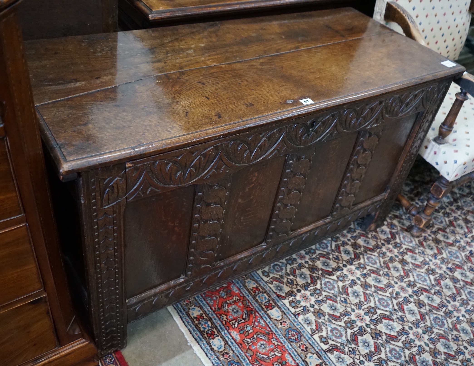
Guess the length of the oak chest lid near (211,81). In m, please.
1.191 m
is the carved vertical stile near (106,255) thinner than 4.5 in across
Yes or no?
yes
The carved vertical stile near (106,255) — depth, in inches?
73.1 in
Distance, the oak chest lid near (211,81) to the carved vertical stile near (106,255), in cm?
56.1 cm
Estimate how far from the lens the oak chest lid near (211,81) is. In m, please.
1.952 m
